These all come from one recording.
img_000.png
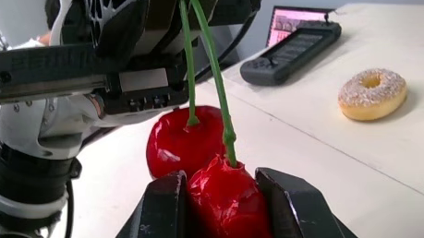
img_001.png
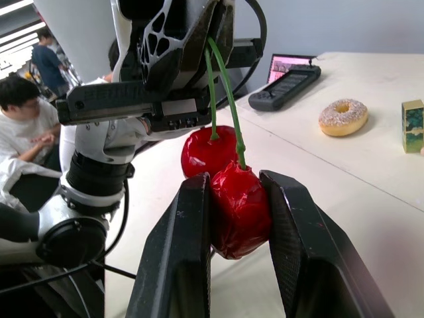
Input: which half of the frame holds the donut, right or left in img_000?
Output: right
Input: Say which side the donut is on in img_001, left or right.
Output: right
